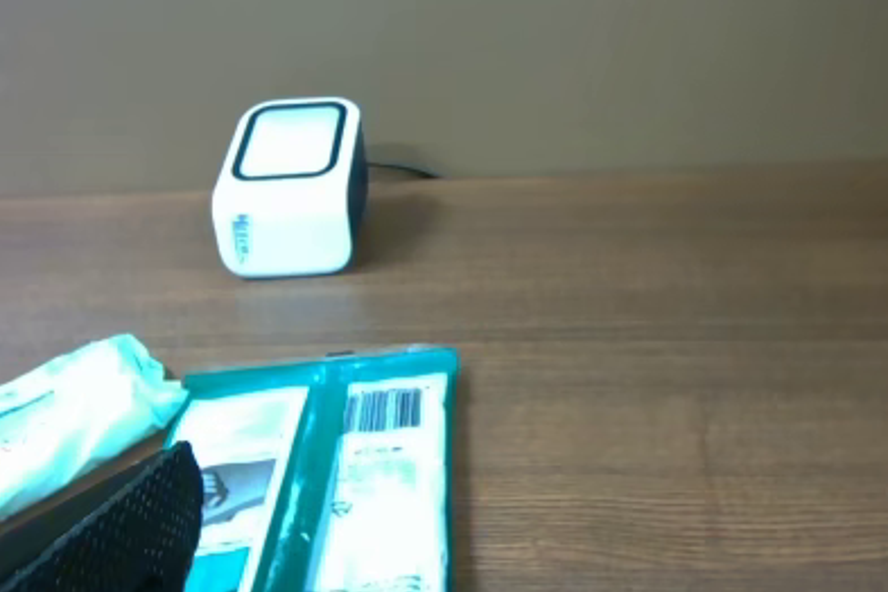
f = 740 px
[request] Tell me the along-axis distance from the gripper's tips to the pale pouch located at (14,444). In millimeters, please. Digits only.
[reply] 179
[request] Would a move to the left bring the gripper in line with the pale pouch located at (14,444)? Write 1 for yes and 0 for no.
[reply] 1
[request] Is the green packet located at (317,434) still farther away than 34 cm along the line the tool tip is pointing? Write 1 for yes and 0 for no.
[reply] 0
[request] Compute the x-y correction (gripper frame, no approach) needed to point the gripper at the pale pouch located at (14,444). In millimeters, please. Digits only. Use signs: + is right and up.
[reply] -242, -155
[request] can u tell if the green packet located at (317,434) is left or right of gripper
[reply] left
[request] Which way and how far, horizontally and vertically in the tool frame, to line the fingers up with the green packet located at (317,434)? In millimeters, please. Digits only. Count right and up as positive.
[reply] -108, -156
